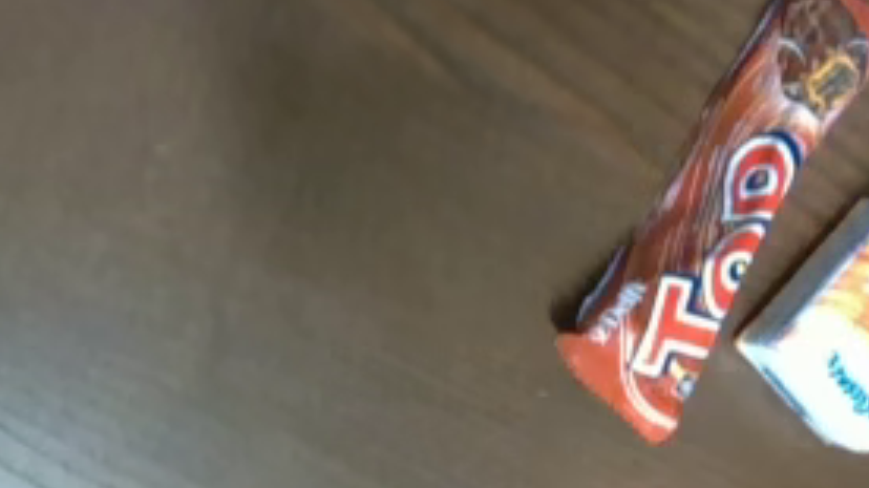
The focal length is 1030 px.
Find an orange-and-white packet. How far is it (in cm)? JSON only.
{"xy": [640, 338], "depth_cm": 32.5}
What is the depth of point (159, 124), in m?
0.33
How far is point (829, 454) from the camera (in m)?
0.36
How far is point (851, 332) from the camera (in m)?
0.33
